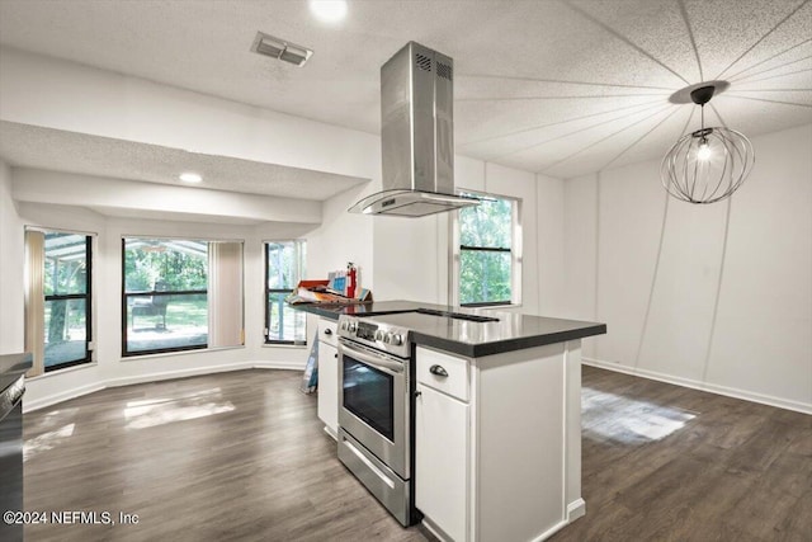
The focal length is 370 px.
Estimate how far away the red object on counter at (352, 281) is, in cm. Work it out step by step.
Endpoints: (351, 263), (351, 298)
Physical size ≈ 35.8 cm
Size in pixels = 298 − 263 = 35 px
Depth = focal length × physical size / size in pixels = 370 × 35.8 / 35 = 378.5 cm
